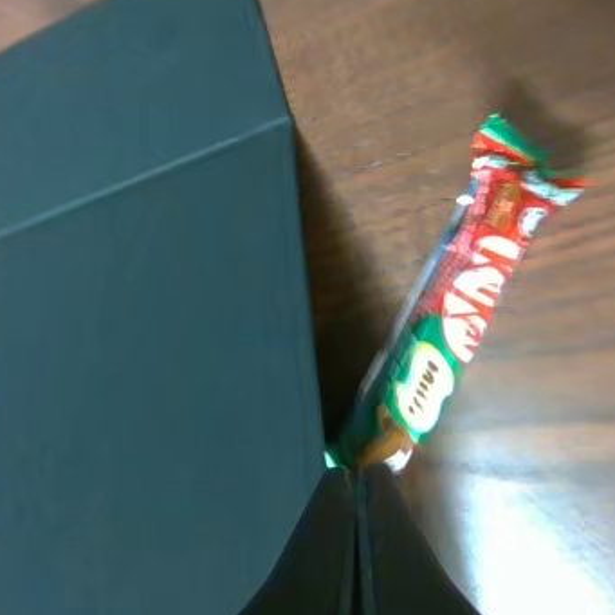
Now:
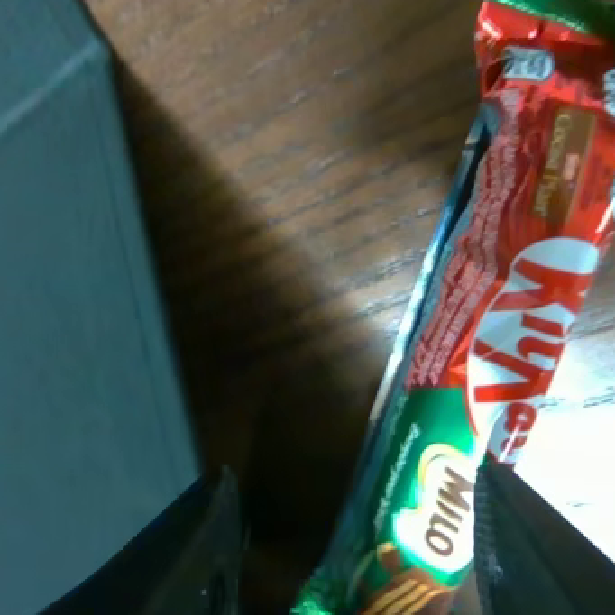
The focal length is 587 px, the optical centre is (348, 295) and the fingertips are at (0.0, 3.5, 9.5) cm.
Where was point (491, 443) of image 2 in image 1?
[455, 347]
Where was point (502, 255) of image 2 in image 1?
[473, 243]
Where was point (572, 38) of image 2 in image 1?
[516, 155]
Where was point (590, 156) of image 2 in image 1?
[517, 203]
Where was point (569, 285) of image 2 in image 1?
[503, 263]
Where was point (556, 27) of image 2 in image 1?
[510, 149]
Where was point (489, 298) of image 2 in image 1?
[464, 264]
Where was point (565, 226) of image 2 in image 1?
[503, 232]
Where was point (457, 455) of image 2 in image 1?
[436, 353]
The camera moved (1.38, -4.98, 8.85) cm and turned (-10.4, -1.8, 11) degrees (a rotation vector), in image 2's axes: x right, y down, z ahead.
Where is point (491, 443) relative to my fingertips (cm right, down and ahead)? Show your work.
Same point in image 1: (455, 347)
Lens distortion: small
Without the rotation = (455, 347) rotated by (10.4, 1.8, -11) degrees = (472, 217)
Disparity in y = 217 - 443 = -226 px
Pixels from centre = 217 - 295 = -78 px
Depth = (focal length * move down - pixels from centre * move ahead) / disparity = (587 * (-4.98) - (-78) * 8.85) / (-226) = (-2923.26 - (-690.3)) / (-226) = -2232.96 / (-226) = 9.9 cm
Right of the camera = (x - centre x) * depth / focal length = (491 - 348) * 9.9 / 587 = 2.4 cm
Down from the camera = (y - centre y) * depth / focal length = (443 - 295) * 9.9 / 587 = 2.5 cm
From the fingertips = (right, down, depth) - fingertips = (2.4, 2.5, 9.9) - (0.0, 3.5, 9.5) = (2.4, -1.0, 0.4) cm
Between the fingers? maybe
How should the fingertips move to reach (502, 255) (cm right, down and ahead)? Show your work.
Same point in image 1: (473, 243)
Lens distortion: small
Without the rotation = (473, 243) rotated by (10.4, 1.8, -11) degrees = (474, 106)
Disparity in y = 106 - 255 = -149 px
Pixels from centre = 106 - 295 = -189 px
Depth = (focal length * move down - pixels from centre * move ahead) / disparity = (587 * (-4.98) - (-189) * 8.85) / (-149) = (-2923.26 - (-1672.65)) / (-149) = -1250.61 / (-149) = 8.4 cm
Right of the camera = (x - centre x) * depth / focal length = (502 - 348) * 8.4 / 587 = 2.2 cm
Down from the camera = (y - centre y) * depth / focal length = (255 - 295) * 8.4 / 587 = -0.6 cm
From the fingertips = (right, down, depth) - fingertips = (2.2, -0.6, 8.4) - (0.0, 3.5, 9.5) = (2.2, -4.1, -1.1) cm
Between the fingers? no
